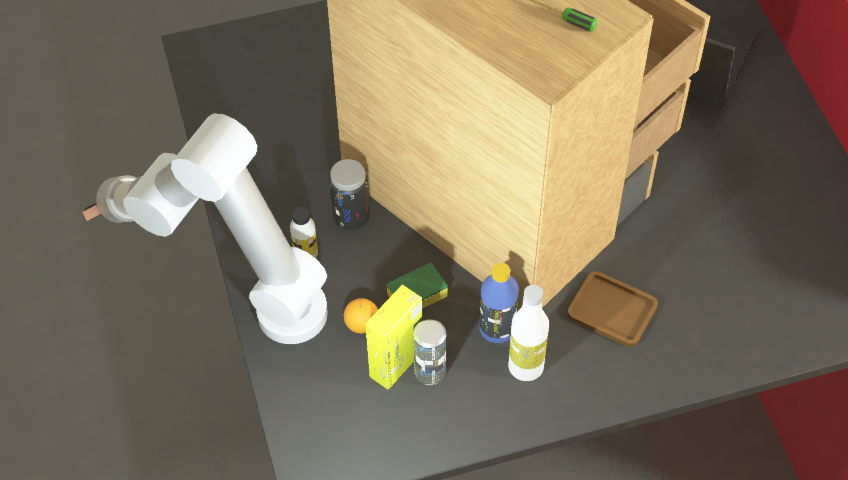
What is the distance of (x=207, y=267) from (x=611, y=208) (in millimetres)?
1488

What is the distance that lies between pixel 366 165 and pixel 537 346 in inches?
19.09

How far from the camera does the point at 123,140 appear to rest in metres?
3.906

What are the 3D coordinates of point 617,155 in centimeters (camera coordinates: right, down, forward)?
(31.6, -13.8, 234.0)

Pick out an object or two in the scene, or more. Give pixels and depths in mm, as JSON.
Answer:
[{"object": "bottle", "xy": [303, 231], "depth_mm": 2486}, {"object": "can", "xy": [430, 352], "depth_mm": 2322}]

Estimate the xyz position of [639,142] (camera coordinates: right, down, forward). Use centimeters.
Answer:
(36.4, -16.5, 242.1)

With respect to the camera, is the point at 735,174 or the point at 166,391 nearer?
the point at 735,174

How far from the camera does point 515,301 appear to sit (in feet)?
7.805

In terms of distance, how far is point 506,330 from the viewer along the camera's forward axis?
7.987ft

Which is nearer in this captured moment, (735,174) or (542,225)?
(542,225)

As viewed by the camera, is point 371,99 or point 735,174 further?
point 735,174

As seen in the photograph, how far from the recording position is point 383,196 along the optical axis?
2.602 meters

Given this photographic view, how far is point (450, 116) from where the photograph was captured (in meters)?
2.241

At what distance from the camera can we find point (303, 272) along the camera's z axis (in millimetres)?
2391

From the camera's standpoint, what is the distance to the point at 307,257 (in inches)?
94.62

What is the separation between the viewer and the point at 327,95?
2.780 metres

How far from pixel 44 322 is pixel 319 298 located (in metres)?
1.348

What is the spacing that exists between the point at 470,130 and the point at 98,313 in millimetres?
1669
